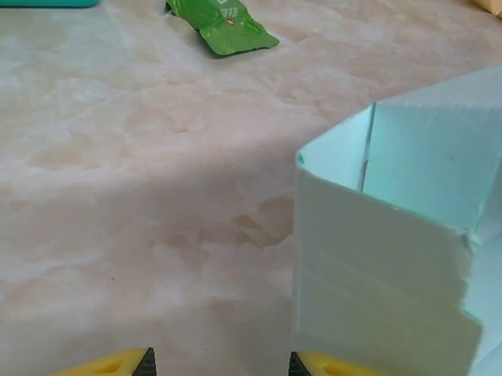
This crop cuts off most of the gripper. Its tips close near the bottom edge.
end effector lateral offset to the paper box located at (417,192): Right: 0.055 m.
Vertical direction from the tool axis to the green packet in wrist view: Up.
